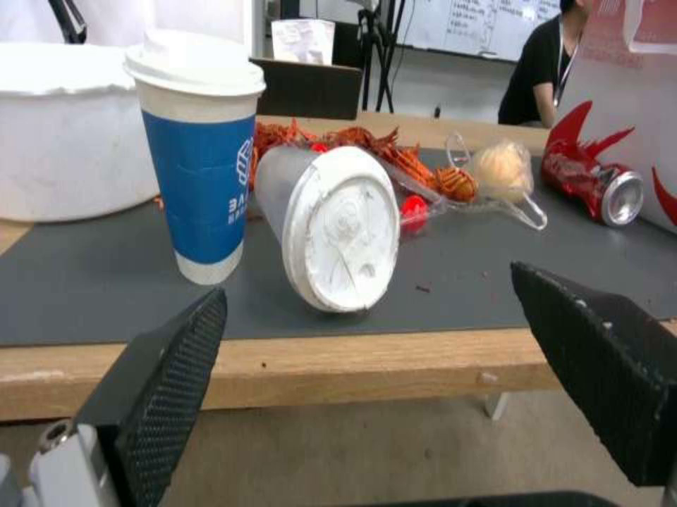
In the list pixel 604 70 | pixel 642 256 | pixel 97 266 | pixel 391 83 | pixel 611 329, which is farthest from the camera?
pixel 391 83

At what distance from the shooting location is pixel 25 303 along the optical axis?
0.741 feet

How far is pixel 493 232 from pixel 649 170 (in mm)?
249

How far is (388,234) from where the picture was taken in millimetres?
223

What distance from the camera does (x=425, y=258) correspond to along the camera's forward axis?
0.313 m

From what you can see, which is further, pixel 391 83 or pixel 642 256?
pixel 391 83

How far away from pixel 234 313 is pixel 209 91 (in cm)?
10.9

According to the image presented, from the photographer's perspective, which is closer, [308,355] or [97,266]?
[308,355]

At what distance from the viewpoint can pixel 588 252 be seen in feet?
1.171

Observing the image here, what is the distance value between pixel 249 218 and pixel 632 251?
411 millimetres

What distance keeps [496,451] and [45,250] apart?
4.067 ft

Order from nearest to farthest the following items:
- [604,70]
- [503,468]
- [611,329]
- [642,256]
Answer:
[611,329] → [642,256] → [604,70] → [503,468]

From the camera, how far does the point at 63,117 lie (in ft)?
0.845

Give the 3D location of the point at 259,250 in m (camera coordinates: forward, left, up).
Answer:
(0.299, 0.068, 0.004)

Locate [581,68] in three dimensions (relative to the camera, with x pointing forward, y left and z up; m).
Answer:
(0.503, -0.364, 0.211)

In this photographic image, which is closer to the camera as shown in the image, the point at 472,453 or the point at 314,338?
the point at 314,338

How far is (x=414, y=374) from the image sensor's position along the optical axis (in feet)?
0.703

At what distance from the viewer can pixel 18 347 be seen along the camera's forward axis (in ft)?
0.662

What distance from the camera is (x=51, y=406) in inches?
7.68

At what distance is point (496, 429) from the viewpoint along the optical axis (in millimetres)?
1176

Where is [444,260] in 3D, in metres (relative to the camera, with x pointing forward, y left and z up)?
(0.314, -0.099, -0.002)

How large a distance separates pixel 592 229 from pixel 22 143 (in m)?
0.566

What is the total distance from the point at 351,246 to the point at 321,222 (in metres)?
0.024
